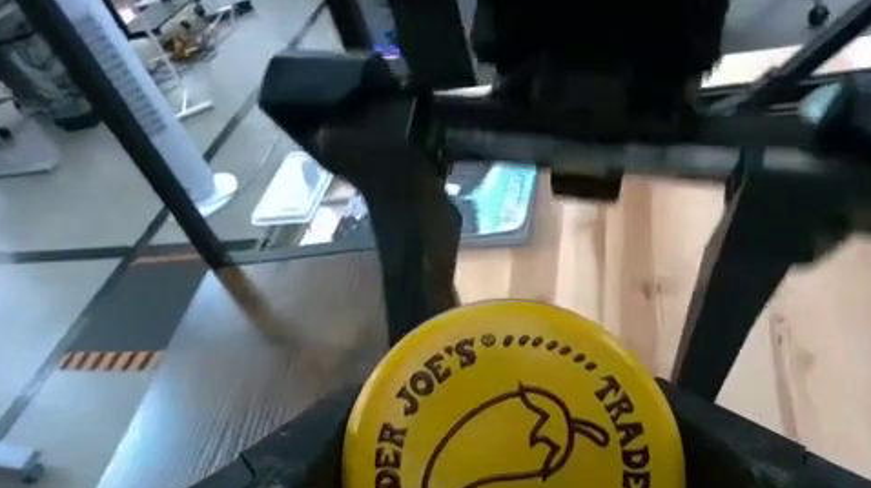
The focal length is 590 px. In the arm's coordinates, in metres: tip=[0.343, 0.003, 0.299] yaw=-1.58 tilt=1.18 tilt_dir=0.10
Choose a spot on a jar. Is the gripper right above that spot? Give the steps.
Jar: at (512, 481)
Spot straight below the gripper: below the image
Error right in the image ≈ 0.002 m
Error up in the image ≈ -0.024 m, ignoring height (the point only appears above the landing spot because of the viewpoint)
Image right, in the arm's axes = (cos(yaw), sin(yaw)) = (cos(-1.58), sin(-1.58)) = (-0.009, -1.000)
Image up, in the arm's axes = (-sin(yaw), cos(yaw)) = (1.000, -0.009)
Move = error right · image right + error up · image up = 0.002 · (-0.009, -1.000) + (-0.024) · (1.000, -0.009) = (-0.024, -0.002) m
New position = tip + move = (0.343, 0.003) + (-0.024, -0.002) = (0.319, 0.001) m
Length of the move = √((-0.024)² + (-0.002)²) = 0.024 m
Lined up (within 0.02 m)? 0.024 ≥ 0.02, so no
